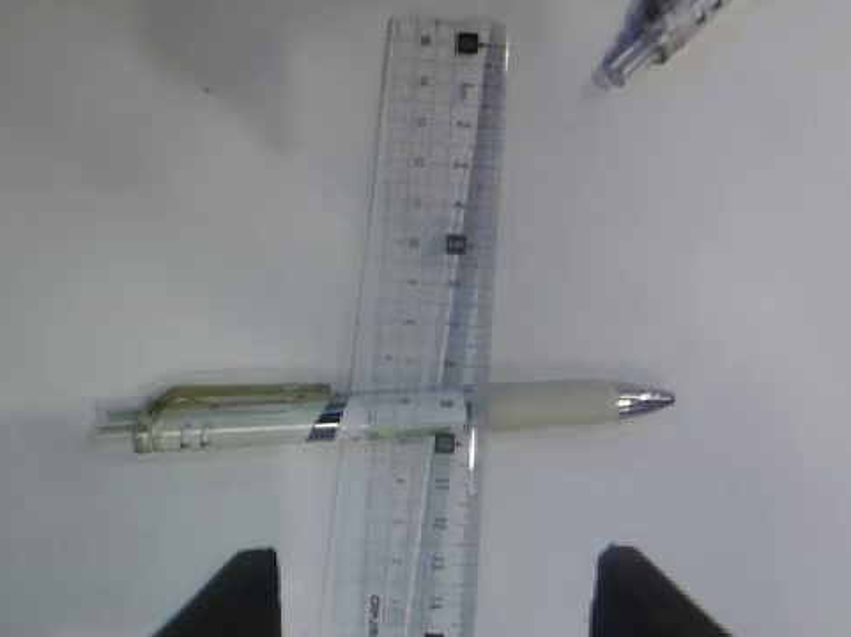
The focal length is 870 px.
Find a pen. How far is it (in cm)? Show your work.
Pixel: (202, 414)
Opposite edges: (109, 422), (668, 392)
Apparent size = sqrt((668 - 109)^2 + (422 - 392)^2) = 560 px
Real size ≈ 14.5 cm
Distance = focal length * real size / apparent size = 870 * 14.5 / 560 = 22.5 cm
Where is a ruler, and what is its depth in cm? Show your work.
Pixel: (407, 508)
Opposite edges: (356, 336), (490, 344)
Apparent size = sqrt((490 - 356)^2 + (344 - 336)^2) = 134 px
Real size ≈ 3.5 cm
Distance = focal length * real size / apparent size = 870 * 3.5 / 134 = 22.7 cm
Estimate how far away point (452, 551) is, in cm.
23.3
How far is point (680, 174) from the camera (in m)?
0.228
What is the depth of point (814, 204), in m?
0.232
